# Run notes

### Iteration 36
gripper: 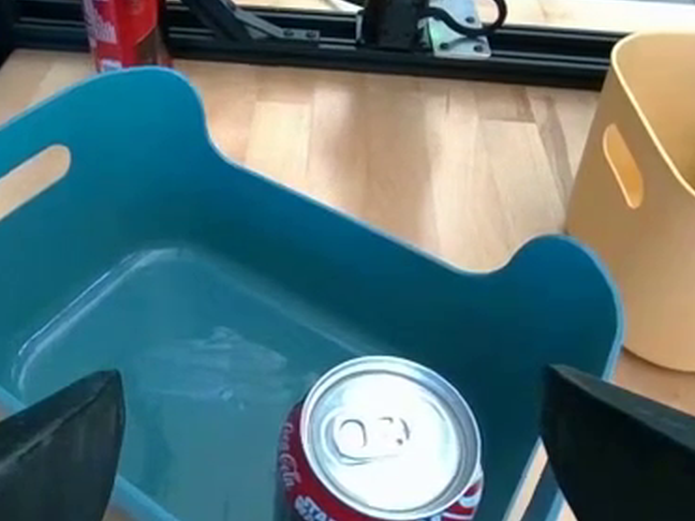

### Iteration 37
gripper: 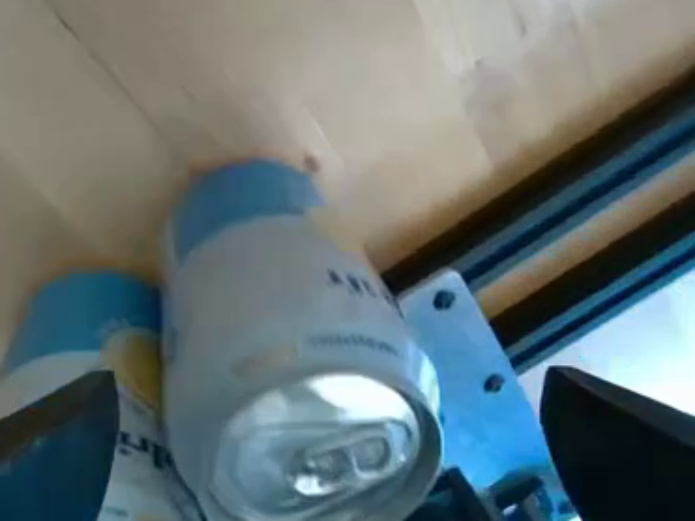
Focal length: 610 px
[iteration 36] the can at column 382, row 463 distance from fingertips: 7.6 cm
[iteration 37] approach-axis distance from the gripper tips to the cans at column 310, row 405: 1.5 cm
